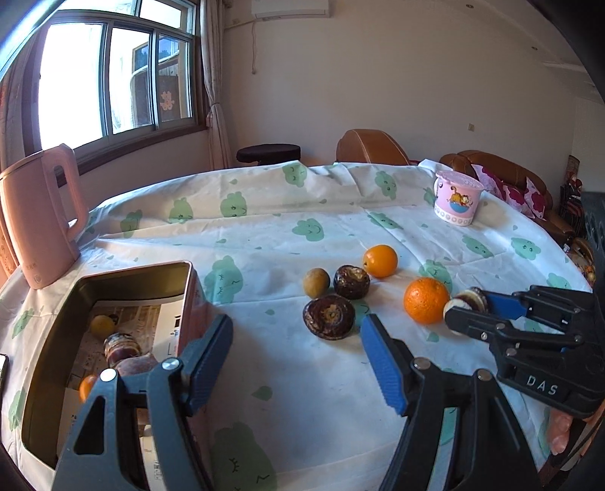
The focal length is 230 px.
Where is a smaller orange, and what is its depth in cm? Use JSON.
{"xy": [379, 261], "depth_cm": 23.0}
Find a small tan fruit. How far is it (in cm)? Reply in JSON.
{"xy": [316, 282], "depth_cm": 21.1}
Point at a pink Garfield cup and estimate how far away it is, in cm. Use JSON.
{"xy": [457, 202], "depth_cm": 33.3}
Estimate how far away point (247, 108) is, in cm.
205.4
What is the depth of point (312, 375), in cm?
15.3
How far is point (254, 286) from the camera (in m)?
0.23
